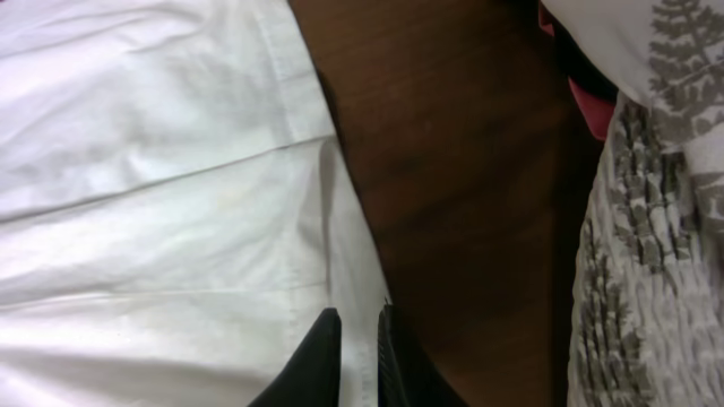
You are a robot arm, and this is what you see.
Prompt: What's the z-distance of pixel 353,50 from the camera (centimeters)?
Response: 18.9 centimeters.

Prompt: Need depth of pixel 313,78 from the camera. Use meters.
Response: 0.190 meters.

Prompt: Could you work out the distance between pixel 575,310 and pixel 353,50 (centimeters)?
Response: 15.3 centimeters.

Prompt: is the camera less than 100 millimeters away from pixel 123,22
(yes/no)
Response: No.

